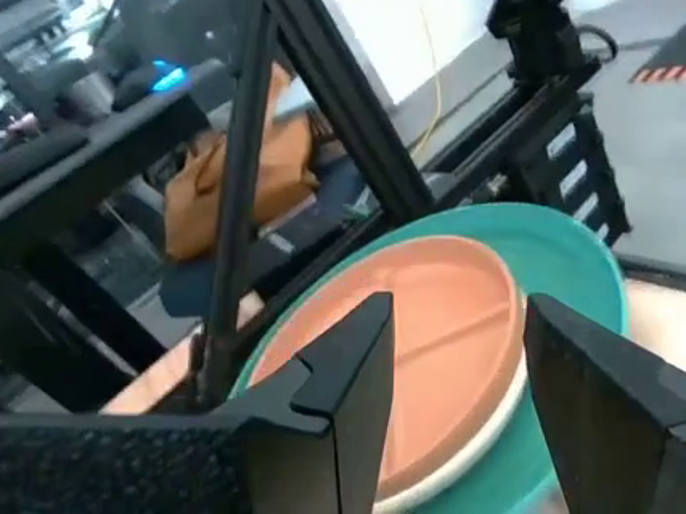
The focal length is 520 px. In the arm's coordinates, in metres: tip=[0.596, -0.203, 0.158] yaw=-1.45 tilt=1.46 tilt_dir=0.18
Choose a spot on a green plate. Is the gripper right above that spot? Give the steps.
Green plate: at (563, 265)
Going straight down, the gripper lands: below the picture
Gap right in the picture: about 0.032 m
Gap up in the picture: about 0.168 m
Picture right, in the arm's axes = (cos(yaw), sin(yaw)) = (cos(-1.45), sin(-1.45)) = (0.121, -0.993)
Picture up, in the arm's axes = (-sin(yaw), cos(yaw)) = (0.993, 0.121)
Move = gap right * picture right + gap up * picture up = 0.032 * (0.121, -0.993) + 0.168 * (0.993, 0.121) = (0.171, -0.011) m
Target = tip + move = (0.596, -0.203) + (0.171, -0.011) = (0.767, -0.214) m
Length of the move = sqrt(0.171^2 + (-0.011)^2) = 0.171 m
Lined up (within 0.02 m)? 0.171 >= 0.02, so no
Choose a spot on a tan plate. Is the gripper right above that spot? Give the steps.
Tan plate: at (460, 318)
Going straight down, the gripper lands: below the picture
Gap right in the picture: about -0.034 m
Gap up in the picture: about 0.152 m
Picture right, in the arm's axes = (cos(yaw), sin(yaw)) = (cos(-1.45), sin(-1.45)) = (0.121, -0.993)
Picture up, in the arm's axes = (-sin(yaw), cos(yaw)) = (0.993, 0.121)
Move = gap right * picture right + gap up * picture up = -0.034 * (0.121, -0.993) + 0.152 * (0.993, 0.121) = (0.147, 0.052) m
Target = tip + move = (0.596, -0.203) + (0.147, 0.052) = (0.743, -0.151) m
Length of the move = sqrt(0.147^2 + 0.052^2) = 0.156 m
Lined up (within 0.02 m)? 0.156 >= 0.02, so no
